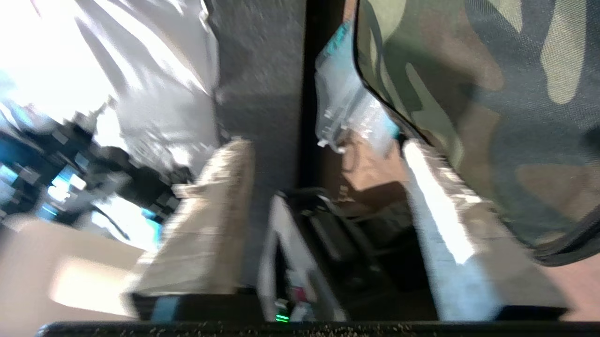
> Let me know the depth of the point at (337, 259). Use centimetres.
40.0 centimetres
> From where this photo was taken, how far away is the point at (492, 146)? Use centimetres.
24.1 centimetres
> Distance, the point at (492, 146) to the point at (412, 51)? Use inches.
4.7 inches
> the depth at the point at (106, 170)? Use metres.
0.572 metres
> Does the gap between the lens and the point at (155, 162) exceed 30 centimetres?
yes
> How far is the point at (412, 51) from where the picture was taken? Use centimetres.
29.4 centimetres
